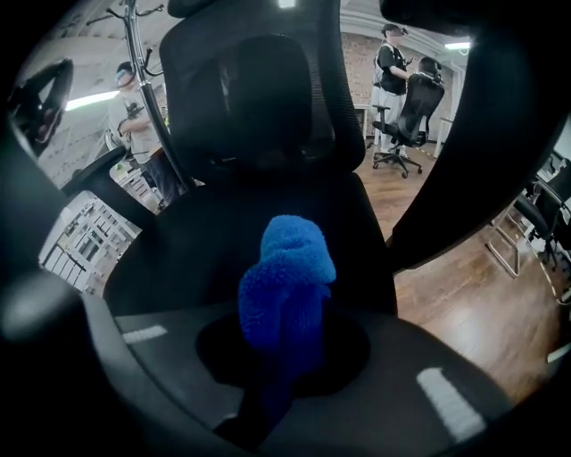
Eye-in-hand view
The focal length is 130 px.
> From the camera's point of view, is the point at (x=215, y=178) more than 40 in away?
No.
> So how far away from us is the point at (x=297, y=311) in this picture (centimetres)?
The point at (x=297, y=311) sits about 6.2 cm away.
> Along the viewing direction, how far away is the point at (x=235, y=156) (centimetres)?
It's 29.9 cm away.
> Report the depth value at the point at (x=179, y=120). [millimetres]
Depth: 222 mm.
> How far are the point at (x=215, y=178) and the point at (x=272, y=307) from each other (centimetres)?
It comes to 40.8 cm.
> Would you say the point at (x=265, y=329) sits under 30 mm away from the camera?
No.
